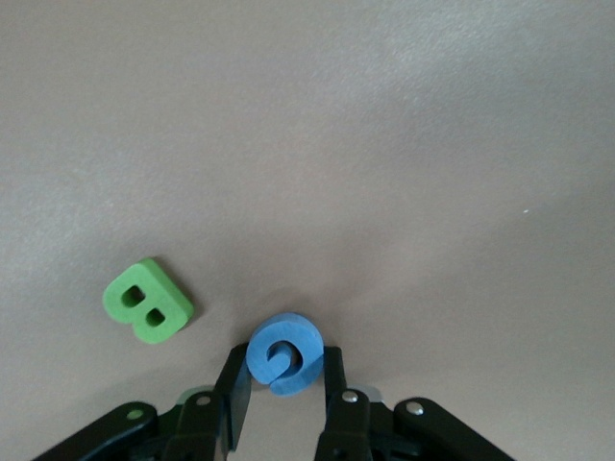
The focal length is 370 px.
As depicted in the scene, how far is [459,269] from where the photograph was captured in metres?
0.150

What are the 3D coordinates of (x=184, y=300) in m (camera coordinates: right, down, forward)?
(-0.050, 0.027, 0.148)

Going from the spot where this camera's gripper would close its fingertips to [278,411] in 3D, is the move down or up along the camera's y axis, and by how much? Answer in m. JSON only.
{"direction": "down", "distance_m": 0.018}

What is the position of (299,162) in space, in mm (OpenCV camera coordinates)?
(-4, -27, 144)

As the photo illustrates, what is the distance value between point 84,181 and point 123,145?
2.2 centimetres

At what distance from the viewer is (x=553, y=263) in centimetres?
15.0

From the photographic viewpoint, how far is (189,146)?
14.3cm

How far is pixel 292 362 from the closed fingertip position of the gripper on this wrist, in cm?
1.4

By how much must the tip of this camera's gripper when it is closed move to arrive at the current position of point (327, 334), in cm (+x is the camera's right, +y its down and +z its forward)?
(1.8, -1.7, -0.9)

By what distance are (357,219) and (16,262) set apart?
0.460 feet

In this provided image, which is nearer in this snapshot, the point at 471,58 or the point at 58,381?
the point at 471,58

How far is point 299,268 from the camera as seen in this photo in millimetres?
151

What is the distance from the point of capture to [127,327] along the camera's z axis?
0.509 feet

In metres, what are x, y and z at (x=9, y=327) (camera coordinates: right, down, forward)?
(-0.127, 0.040, 0.156)

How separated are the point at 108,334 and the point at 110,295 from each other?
2.4cm

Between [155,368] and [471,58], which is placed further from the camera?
[155,368]

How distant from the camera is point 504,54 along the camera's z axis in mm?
137

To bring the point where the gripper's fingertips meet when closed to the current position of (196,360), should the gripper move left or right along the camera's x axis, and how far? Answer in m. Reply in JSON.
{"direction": "left", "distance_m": 0.037}

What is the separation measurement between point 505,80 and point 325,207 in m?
0.083

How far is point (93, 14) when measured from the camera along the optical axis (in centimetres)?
13.6

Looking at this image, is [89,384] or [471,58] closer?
[471,58]

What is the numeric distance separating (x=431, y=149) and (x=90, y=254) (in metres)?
0.143

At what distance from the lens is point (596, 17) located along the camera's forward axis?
13.5cm

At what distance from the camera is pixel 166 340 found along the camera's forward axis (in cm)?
15.6
